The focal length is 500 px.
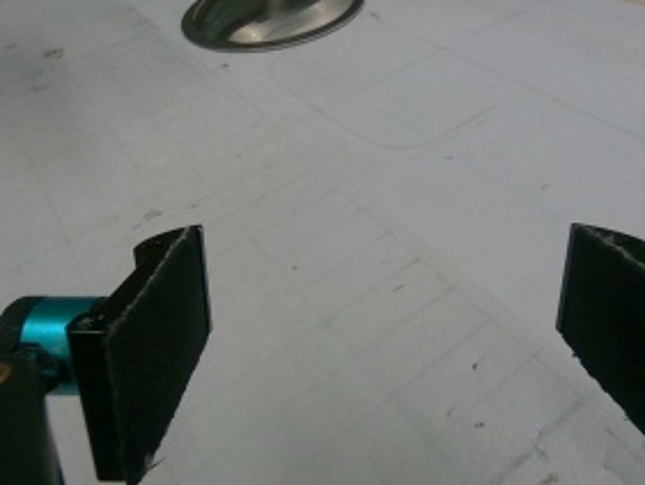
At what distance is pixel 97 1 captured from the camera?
0.466m

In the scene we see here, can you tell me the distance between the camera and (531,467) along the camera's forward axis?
0.483 feet

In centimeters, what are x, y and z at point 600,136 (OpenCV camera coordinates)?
(13.8, -5.3, 24.4)

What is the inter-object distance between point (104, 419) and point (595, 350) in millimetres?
85

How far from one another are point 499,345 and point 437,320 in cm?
2.3

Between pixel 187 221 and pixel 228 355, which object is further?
pixel 187 221

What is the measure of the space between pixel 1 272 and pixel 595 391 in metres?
0.253

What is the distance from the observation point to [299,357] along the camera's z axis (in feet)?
0.601

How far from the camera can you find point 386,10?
1.224 ft

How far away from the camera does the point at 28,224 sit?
10.09 inches

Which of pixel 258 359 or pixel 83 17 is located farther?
pixel 83 17

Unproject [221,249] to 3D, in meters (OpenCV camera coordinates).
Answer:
(-0.045, 0.003, 0.226)

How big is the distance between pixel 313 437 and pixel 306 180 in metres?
0.129

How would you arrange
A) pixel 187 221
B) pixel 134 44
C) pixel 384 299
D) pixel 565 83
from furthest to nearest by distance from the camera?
1. pixel 134 44
2. pixel 565 83
3. pixel 187 221
4. pixel 384 299

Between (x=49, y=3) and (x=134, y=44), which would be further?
(x=49, y=3)

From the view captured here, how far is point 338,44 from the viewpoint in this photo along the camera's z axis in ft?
1.132

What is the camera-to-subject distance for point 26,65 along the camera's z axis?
15.34 inches

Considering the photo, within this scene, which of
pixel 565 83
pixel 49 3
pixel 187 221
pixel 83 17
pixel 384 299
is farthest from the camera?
pixel 49 3

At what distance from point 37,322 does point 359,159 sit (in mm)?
198

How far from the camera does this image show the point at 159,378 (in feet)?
0.265

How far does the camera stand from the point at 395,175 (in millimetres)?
244

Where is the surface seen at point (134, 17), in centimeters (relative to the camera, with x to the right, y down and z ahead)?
(-16.1, -19.3, 42.6)
